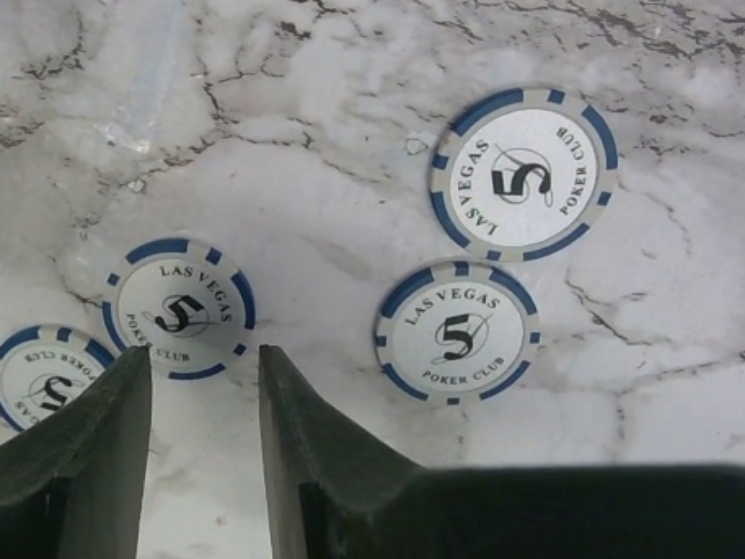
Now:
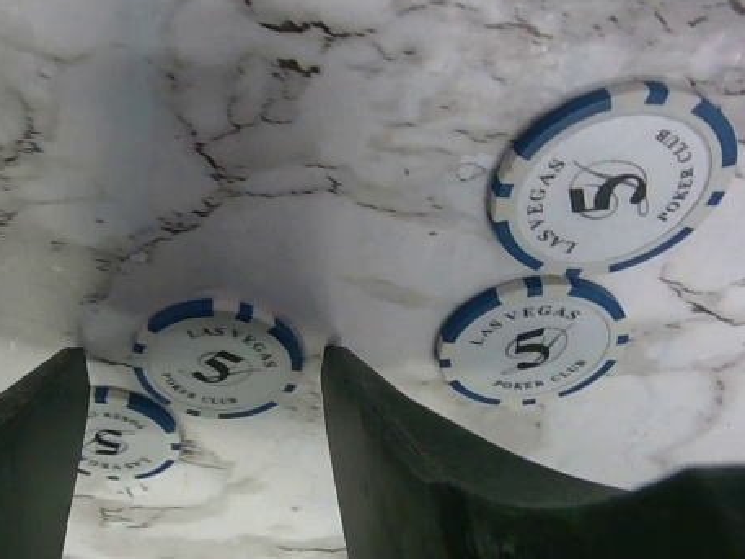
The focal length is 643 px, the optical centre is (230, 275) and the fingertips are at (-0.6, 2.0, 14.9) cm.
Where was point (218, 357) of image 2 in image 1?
[182, 301]
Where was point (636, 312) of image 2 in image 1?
[546, 313]
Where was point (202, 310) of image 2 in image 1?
[178, 249]
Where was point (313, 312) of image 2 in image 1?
[273, 268]
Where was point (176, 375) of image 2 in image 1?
[139, 318]
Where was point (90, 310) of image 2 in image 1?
[79, 235]
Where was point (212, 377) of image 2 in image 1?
[172, 325]
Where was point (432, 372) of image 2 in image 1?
[369, 357]
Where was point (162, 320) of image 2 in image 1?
[140, 253]
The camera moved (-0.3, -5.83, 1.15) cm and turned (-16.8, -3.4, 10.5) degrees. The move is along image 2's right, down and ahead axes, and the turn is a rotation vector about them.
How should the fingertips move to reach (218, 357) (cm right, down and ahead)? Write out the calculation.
Match in image 1: (182, 301)
Lens distortion: small
Without the rotation = (182, 301) rotated by (16.8, 3.4, -10.5) degrees = (207, 115)
Disparity in y = 115 − 357 = -242 px
Pixels from centre = 115 − 275 = -160 px
Depth = (focal length × move down − pixels from centre × move ahead) / disparity = (643 × (-5.83) − (-160) × 1.15) / (-242) = (-3748.69 − (-184)) / (-242) = -3564.69 / (-242) = 14.7 cm
Right of the camera = (x − centre x) × depth / focal length = (218 − 230) × 14.7 / 643 = -0.3 cm
Down from the camera = (y − centre y) × depth / focal length = (357 − 275) × 14.7 / 643 = 1.9 cm
From the fingertips = (right, down, depth) − fingertips = (-0.3, 1.9, 14.7) − (-0.6, 2.0, 14.9) = (0.3, -0.1, -0.2) cm
Between the fingers? yes
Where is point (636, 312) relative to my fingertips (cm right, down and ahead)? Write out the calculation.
Match in image 1: (546, 313)
Lens distortion: small
Without the rotation = (546, 313) rotated by (16.8, 3.4, -10.5) degrees = (593, 53)
Disparity in y = 53 − 312 = -259 px
Pixels from centre = 53 − 275 = -222 px
Depth = (focal length × move down − pixels from centre × move ahead) / disparity = (643 × (-5.83) − (-222) × 1.15) / (-259) = (-3748.69 − (-255.3)) / (-259) = -3493.39 / (-259) = 13.5 cm
Right of the camera = (x − centre x) × depth / focal length = (636 − 230) × 13.5 / 643 = 8.5 cm
Down from the camera = (y − centre y) × depth / focal length = (312 − 275) × 13.5 / 643 = 0.8 cm
From the fingertips = (right, down, depth) − fingertips = (8.5, 0.8, 13.5) − (-0.6, 2.0, 14.9) = (9.1, -1.2, -1.4) cm
Between the fingers? no
